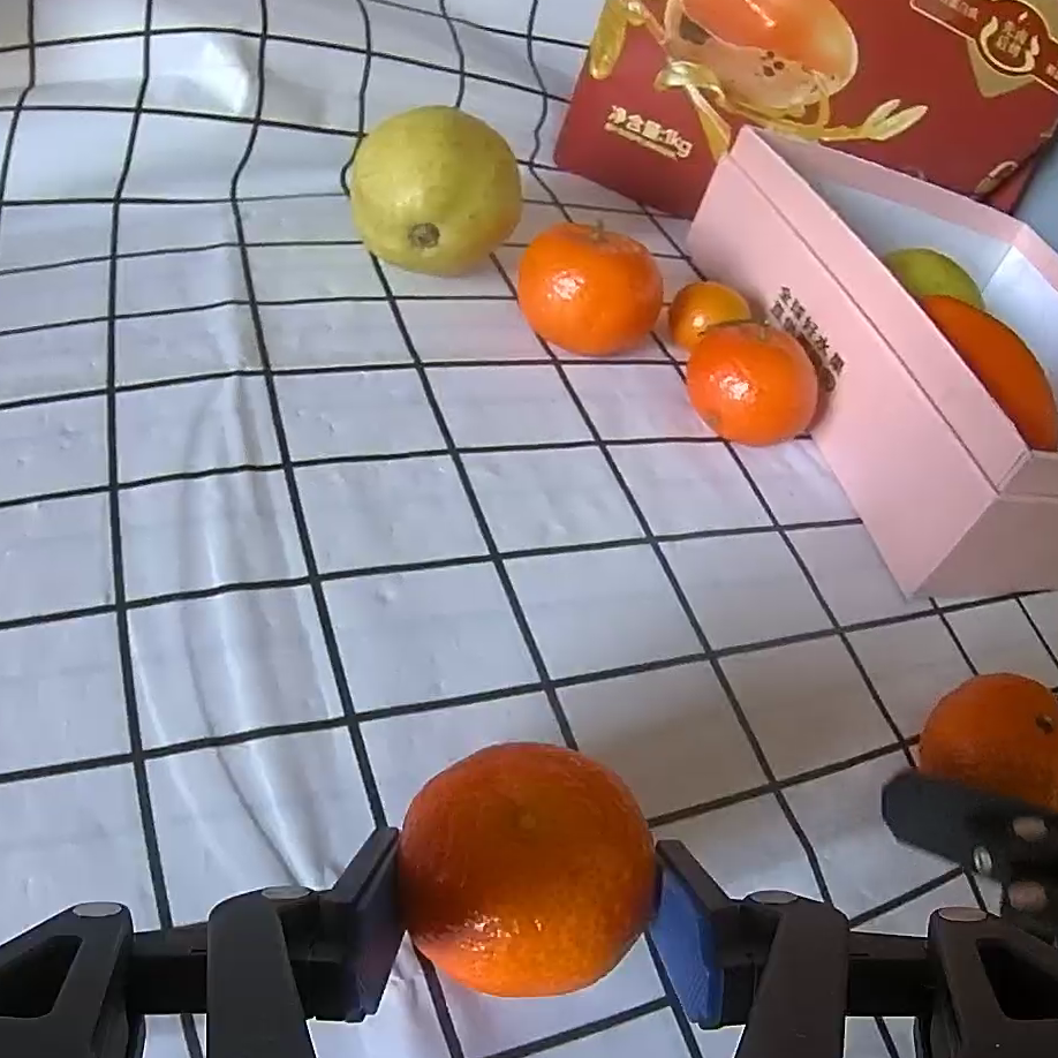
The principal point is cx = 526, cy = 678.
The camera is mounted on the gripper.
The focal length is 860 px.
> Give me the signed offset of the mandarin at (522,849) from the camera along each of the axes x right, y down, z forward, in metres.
[0.000, 0.030, 0.126]
